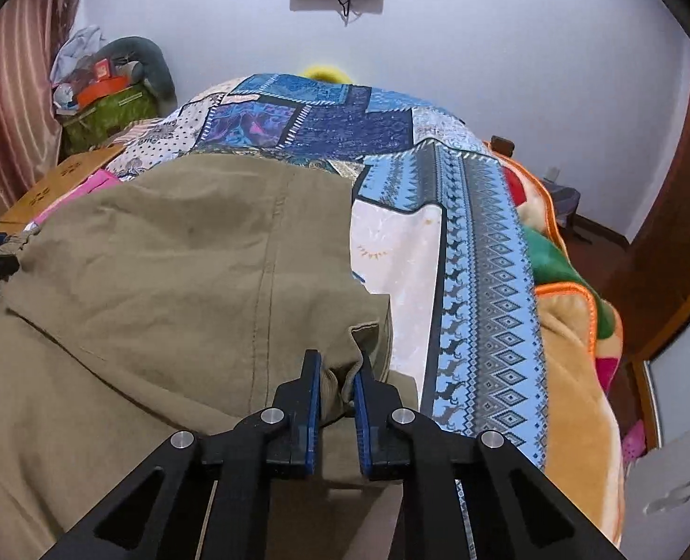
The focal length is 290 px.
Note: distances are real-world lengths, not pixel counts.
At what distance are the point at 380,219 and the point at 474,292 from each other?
105mm

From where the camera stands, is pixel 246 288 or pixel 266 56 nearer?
pixel 246 288

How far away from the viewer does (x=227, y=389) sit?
112 millimetres

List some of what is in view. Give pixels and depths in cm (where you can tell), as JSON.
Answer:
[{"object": "fuzzy blanket", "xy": [572, 336], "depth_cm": 18.1}, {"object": "pants", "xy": [153, 269], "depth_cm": 14.1}, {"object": "green box", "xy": [107, 109]}, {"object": "pink striped curtain", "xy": [17, 96]}, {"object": "blue patchwork bedsheet", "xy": [478, 261], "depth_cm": 22.2}]

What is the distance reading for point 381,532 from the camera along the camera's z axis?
9.8 centimetres

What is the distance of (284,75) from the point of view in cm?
57.1

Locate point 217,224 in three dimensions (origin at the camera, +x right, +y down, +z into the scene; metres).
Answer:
(-0.088, -0.039, 0.186)

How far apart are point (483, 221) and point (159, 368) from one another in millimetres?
275

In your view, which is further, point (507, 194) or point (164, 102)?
point (164, 102)

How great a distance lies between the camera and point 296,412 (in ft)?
0.26

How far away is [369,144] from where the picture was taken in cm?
38.7

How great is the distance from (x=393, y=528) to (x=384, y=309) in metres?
0.12

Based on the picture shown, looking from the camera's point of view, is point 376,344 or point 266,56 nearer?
point 376,344

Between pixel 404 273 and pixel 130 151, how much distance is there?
587 mm

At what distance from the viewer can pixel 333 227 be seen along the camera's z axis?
23.7 centimetres

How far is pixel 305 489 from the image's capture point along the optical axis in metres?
0.11

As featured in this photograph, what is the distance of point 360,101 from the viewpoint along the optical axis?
0.50 metres

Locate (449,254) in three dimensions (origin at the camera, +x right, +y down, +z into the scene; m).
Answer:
(0.086, -0.021, 0.227)
